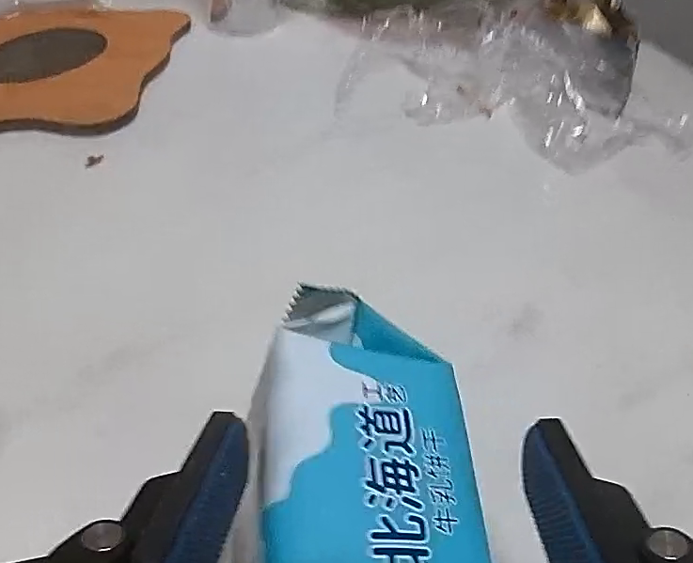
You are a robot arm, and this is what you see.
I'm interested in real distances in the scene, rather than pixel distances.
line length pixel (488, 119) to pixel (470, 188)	8.8 cm
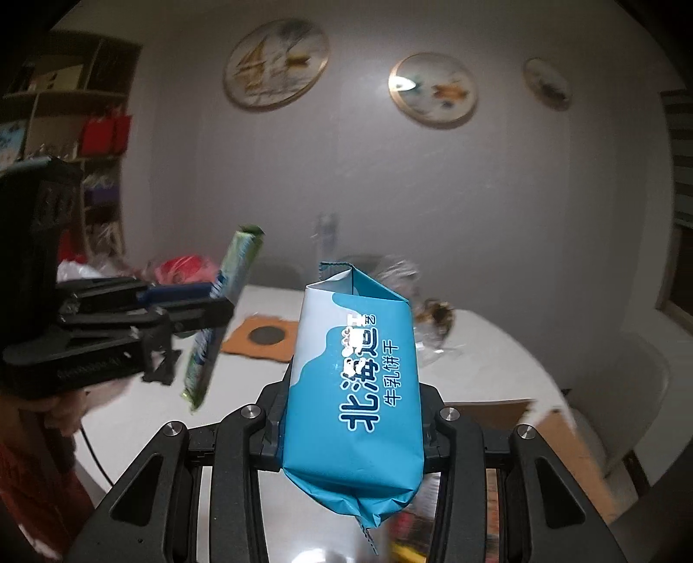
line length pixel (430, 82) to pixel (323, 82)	51.1 cm
